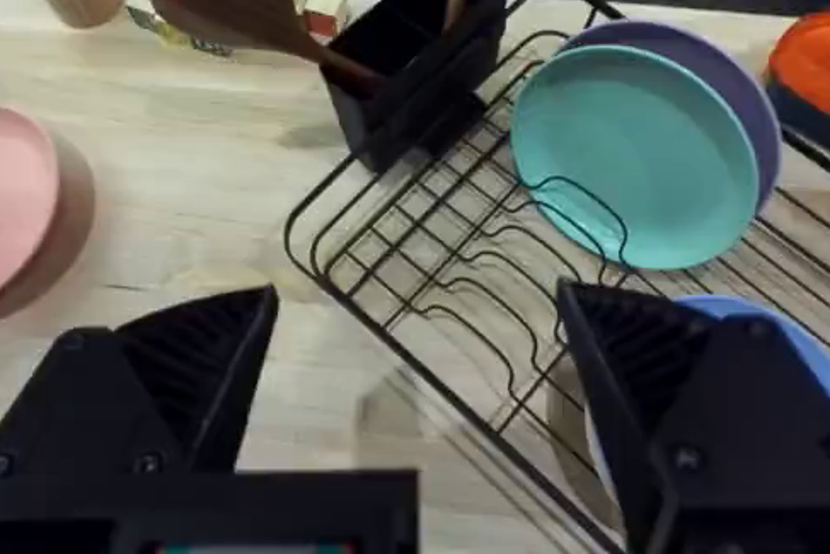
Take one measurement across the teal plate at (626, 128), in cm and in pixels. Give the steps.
Real size ≈ 17.2 cm
Edges: (530, 79), (738, 236)
Apparent size = sqrt((738 - 530)^2 + (236 - 79)^2) = 261 px
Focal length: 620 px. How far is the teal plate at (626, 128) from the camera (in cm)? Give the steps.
Distance from the camera = focal length * real size / apparent size = 620 * 17.2 / 261 = 40.9 cm
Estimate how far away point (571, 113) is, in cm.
44.7
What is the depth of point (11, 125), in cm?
52.1
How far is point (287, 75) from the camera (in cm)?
55.3
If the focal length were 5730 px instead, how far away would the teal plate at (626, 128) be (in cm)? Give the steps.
Distance from the camera = focal length * real size / apparent size = 5730 * 17.2 / 261 = 377.6 cm
